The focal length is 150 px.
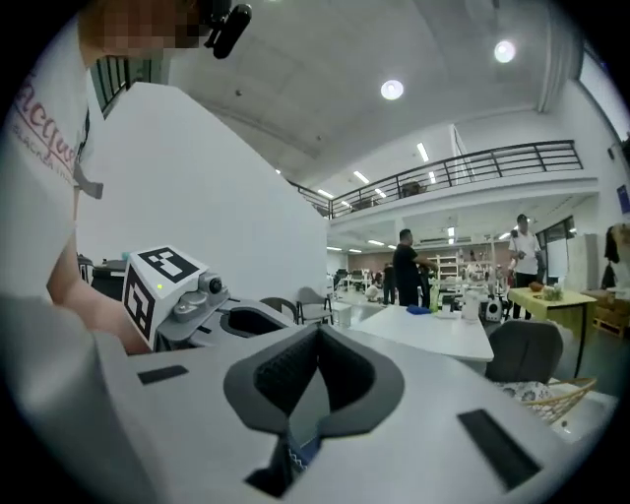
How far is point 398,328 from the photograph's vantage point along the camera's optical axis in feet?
2.327

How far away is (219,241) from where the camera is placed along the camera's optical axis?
5.008 ft

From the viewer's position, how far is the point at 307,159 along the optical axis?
236.69 inches

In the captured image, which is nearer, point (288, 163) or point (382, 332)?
point (382, 332)

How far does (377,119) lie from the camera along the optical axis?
3500 millimetres

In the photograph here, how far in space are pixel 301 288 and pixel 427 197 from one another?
3.318 metres

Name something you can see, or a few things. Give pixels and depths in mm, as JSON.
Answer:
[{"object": "table", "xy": [423, 331], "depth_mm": 624}]

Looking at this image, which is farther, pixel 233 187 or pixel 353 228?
pixel 353 228

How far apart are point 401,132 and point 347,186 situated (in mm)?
4095

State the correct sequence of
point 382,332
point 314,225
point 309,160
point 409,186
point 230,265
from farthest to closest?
point 309,160 → point 409,186 → point 314,225 → point 230,265 → point 382,332

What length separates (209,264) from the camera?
1.431 metres

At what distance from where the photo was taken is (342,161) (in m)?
5.010

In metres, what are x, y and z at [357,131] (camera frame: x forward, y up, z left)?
(4.085, 4.021, -1.344)

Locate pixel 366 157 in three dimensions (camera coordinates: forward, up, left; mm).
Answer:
(4452, 3198, -1675)

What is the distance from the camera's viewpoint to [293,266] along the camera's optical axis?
227.4 centimetres

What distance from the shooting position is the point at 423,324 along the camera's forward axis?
0.715 meters

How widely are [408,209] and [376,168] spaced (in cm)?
368.4

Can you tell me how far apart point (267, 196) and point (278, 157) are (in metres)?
5.232
